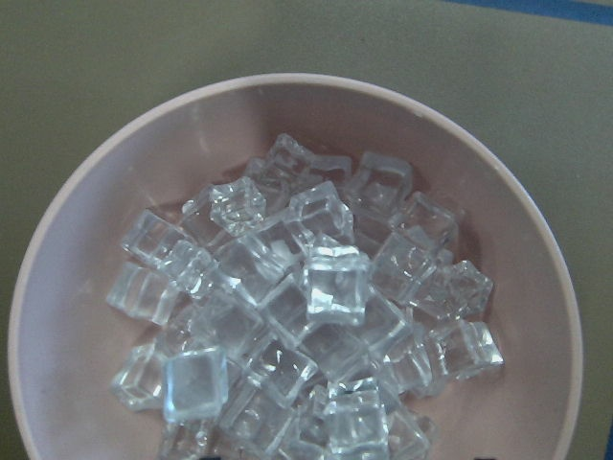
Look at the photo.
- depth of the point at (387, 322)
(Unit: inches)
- 7.6 in or so.
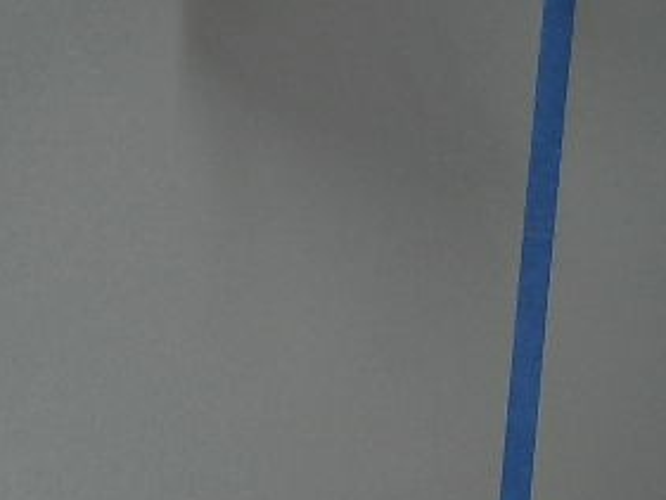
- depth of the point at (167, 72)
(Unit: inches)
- 13.9 in or so.
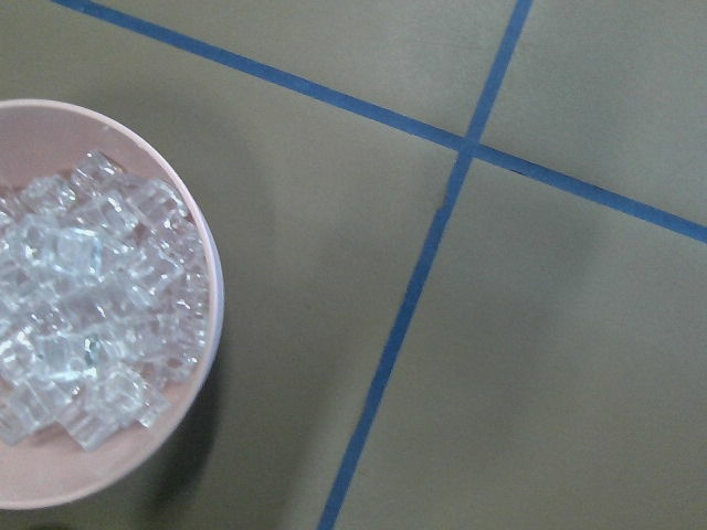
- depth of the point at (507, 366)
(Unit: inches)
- 13.1 in or so.
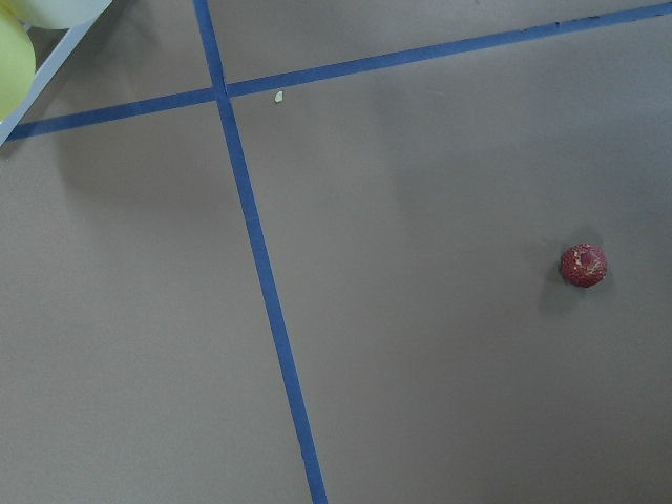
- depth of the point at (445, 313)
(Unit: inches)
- 13.8 in or so.
